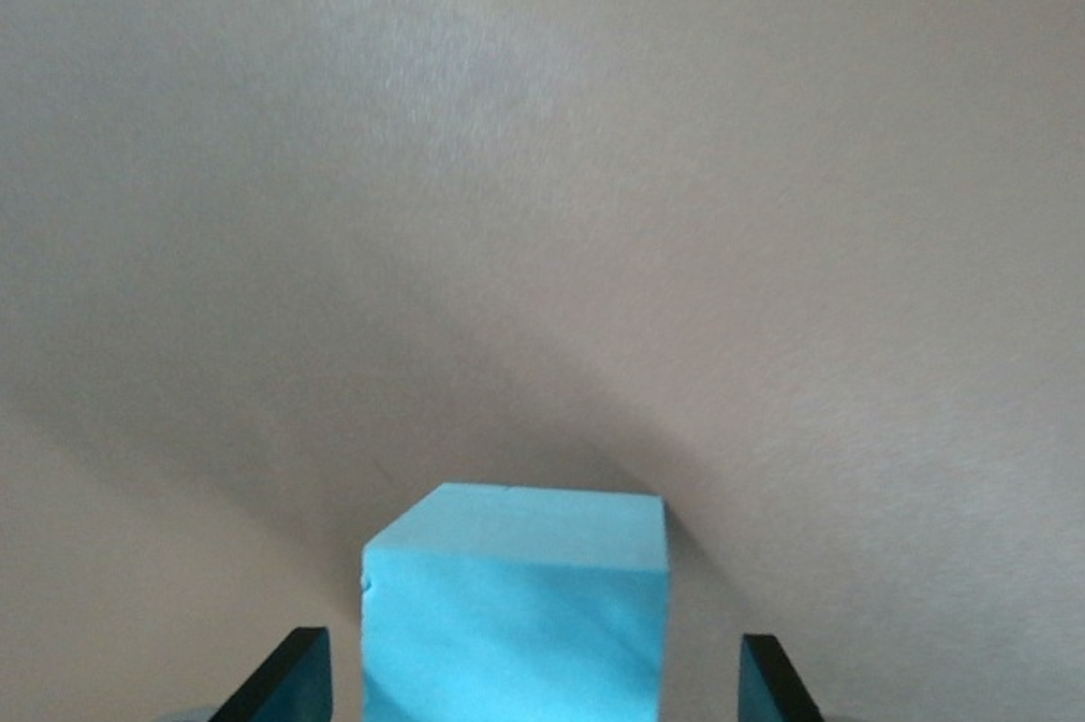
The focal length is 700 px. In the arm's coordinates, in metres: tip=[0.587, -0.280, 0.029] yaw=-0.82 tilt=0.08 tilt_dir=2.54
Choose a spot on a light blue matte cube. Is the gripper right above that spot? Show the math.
Light blue matte cube: at (511, 647)
Spot straight below the gripper: (536, 667)
Offset right in the picture ≈ -0.002 m
Offset up in the picture ≈ 0.017 m
Picture right, in the arm's axes = (cos(yaw), sin(yaw)) = (cos(-0.82), sin(-0.82)) = (0.682, -0.731)
Picture up, in the arm's axes = (-sin(yaw), cos(yaw)) = (0.731, 0.682)
Move = offset right · picture right + offset up · picture up = -0.002 · (0.682, -0.731) + 0.017 · (0.731, 0.682) = (0.011, 0.013) m
New position = tip + move = (0.587, -0.280) + (0.011, 0.013) = (0.598, -0.267) m
Distance to move = √(0.011² + 0.013²) = 0.017 m
Lined up (within 0.02 m)? 0.017 < 0.02, so yes
